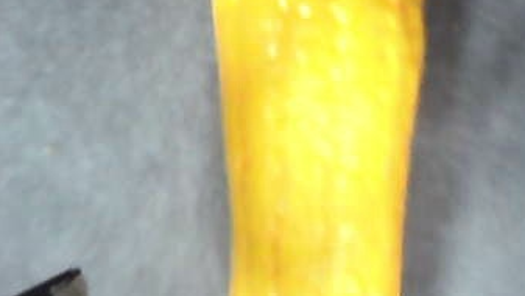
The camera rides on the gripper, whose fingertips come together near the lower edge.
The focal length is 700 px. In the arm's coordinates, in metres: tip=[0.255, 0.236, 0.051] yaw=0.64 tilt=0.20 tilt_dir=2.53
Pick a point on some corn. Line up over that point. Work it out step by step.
Corn: pixel (318, 173)
Spot straight below the gripper: (333, 284)
Offset right in the picture ≈ -0.003 m
Offset up in the picture ≈ 0.022 m
Picture right, in the arm's axes = (cos(yaw), sin(yaw)) = (cos(0.64), sin(0.64)) = (0.802, 0.597)
Picture up, in the arm's axes = (-sin(yaw), cos(yaw)) = (-0.597, 0.802)
Move = offset right · picture right + offset up · picture up = -0.003 · (0.802, 0.597) + 0.022 · (-0.597, 0.802) = (-0.016, 0.016) m
New position = tip + move = (0.255, 0.236) + (-0.016, 0.016) = (0.239, 0.252) m
Length of the move = √((-0.016)² + 0.016²) = 0.023 m
Lined up before the move (within 0.02 m)? 0.023 ≥ 0.02, so no
